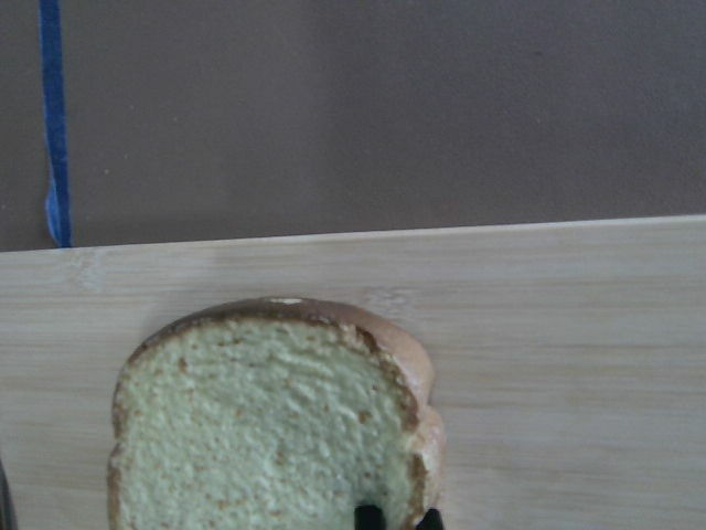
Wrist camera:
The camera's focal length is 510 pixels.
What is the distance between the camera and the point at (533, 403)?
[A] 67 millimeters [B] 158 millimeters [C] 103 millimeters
B
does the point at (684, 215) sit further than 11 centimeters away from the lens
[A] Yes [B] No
A
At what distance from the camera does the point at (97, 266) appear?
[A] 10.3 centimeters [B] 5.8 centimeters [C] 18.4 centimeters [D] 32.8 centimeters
C
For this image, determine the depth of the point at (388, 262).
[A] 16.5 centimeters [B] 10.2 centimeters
A
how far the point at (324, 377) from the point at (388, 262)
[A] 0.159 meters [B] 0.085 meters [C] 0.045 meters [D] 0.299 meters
C
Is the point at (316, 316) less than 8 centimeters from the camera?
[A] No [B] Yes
A
